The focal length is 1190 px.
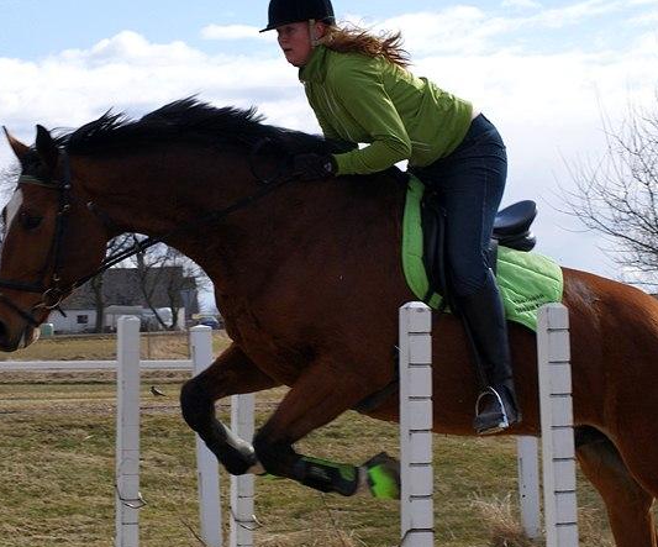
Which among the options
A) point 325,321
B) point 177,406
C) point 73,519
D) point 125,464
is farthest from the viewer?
point 177,406

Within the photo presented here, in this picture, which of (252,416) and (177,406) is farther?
(177,406)

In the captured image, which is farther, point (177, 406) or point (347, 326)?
point (177, 406)

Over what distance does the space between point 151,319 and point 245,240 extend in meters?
60.1

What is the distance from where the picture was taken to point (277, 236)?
475 cm

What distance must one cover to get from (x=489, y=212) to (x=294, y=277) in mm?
877

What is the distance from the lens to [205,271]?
15.9ft

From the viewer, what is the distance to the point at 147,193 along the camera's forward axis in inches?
193

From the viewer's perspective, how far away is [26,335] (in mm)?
4713

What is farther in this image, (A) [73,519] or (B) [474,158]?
(A) [73,519]

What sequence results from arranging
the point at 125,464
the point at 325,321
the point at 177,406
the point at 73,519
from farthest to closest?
the point at 177,406, the point at 73,519, the point at 125,464, the point at 325,321

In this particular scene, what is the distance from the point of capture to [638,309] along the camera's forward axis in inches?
210

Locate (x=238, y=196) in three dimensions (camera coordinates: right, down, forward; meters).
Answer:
(-0.37, -0.31, 4.87)

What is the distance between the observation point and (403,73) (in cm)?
485

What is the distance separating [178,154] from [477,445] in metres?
8.73

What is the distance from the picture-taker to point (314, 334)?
181 inches

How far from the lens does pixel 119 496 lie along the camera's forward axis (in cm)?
560

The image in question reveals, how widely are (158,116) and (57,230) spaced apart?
2.29 ft

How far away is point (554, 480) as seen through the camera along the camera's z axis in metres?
3.73

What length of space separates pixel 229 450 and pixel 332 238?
0.96 meters

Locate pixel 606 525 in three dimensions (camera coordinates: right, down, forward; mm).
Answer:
(2175, 1972, 9227)

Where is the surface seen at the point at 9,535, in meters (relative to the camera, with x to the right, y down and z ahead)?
(-2.47, 2.03, 9.24)

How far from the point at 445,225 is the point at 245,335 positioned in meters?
0.92
